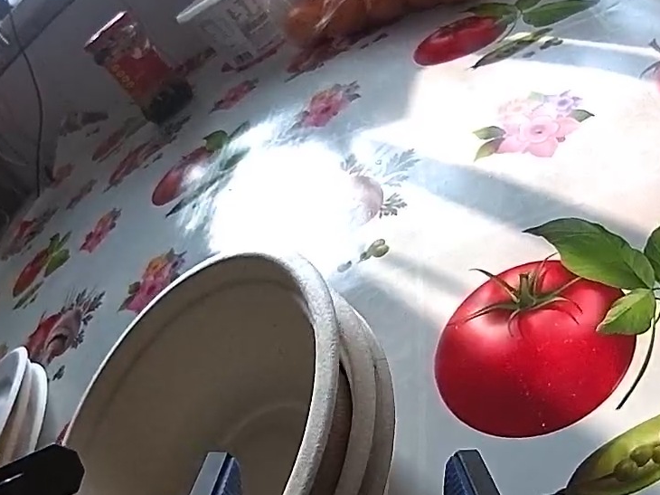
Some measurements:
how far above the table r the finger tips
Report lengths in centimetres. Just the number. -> 4.4
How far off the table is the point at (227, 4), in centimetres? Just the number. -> 7.2
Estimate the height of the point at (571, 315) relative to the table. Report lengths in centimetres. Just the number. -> 0.0
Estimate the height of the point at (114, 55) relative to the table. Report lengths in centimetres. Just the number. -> 10.2
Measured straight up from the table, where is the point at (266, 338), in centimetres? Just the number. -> 3.8
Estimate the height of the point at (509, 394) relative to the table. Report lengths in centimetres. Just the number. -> 0.0
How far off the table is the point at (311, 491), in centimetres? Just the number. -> 6.0
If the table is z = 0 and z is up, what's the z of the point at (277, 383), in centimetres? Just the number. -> 2.6
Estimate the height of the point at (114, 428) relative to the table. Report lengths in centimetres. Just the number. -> 4.2
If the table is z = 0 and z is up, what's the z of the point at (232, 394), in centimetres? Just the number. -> 2.7
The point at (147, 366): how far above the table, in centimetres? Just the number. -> 4.7
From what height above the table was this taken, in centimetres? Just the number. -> 14.8
